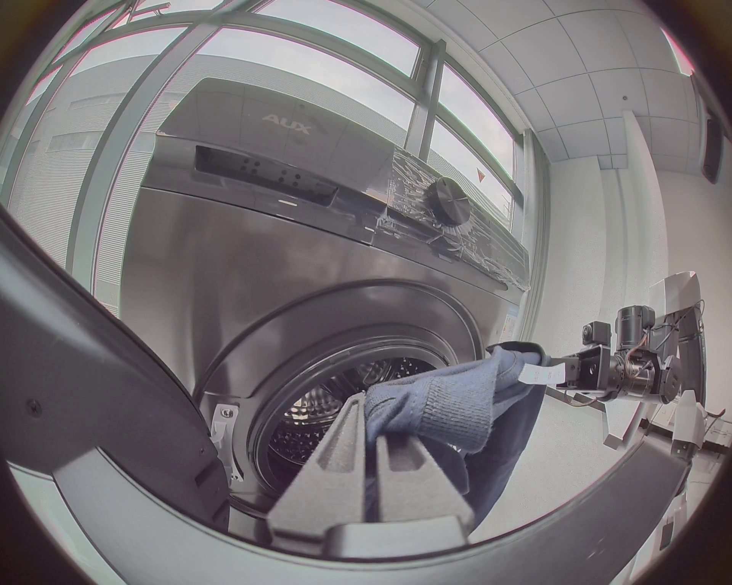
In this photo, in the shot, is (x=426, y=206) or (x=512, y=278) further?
(x=512, y=278)

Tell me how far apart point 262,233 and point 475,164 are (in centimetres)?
185.2

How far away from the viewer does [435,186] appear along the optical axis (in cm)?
19.1

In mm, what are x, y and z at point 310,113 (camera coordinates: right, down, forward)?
(-49, -161, 137)

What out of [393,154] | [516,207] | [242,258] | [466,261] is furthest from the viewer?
[516,207]

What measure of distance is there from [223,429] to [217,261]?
16.4 cm

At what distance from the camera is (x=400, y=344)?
224 mm

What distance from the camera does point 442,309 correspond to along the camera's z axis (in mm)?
246

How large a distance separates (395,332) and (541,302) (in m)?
2.440

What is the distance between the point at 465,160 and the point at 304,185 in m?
1.683

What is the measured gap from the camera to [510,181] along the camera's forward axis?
1.562m

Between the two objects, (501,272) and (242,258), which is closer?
(242,258)

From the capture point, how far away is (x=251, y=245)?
0.138 meters

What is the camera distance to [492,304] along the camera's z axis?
0.950ft

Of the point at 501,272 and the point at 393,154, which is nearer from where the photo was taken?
the point at 393,154

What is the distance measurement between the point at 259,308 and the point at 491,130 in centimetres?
239.2

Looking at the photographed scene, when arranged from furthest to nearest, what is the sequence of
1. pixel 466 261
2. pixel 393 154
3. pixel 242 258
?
pixel 466 261, pixel 393 154, pixel 242 258

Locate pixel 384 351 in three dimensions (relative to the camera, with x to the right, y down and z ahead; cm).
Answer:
(2.1, 6.5, 21.2)

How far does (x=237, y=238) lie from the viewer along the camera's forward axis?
0.133 metres

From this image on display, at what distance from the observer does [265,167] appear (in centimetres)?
12.9

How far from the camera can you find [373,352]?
0.676 feet

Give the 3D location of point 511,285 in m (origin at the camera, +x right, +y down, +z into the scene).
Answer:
(0.265, -0.011, 0.310)
